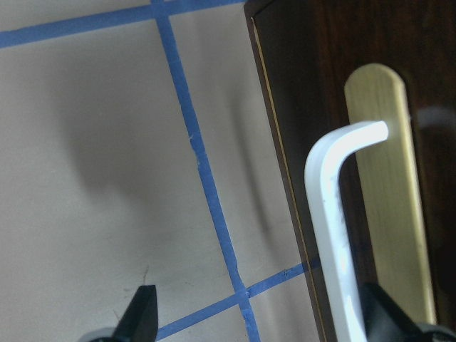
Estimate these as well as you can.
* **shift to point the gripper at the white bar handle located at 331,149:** Right by 1.2 inches, then up by 2.7 inches.
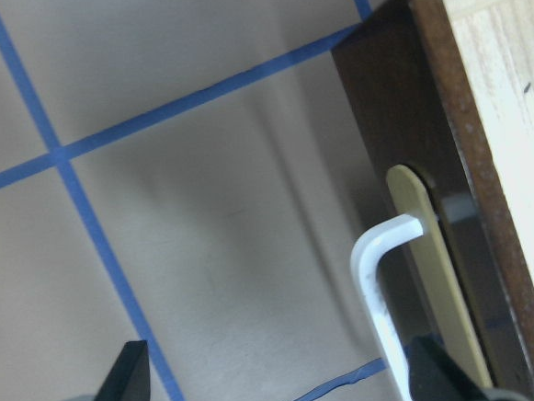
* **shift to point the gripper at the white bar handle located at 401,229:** Right by 2.0 inches, then up by 1.6 inches.
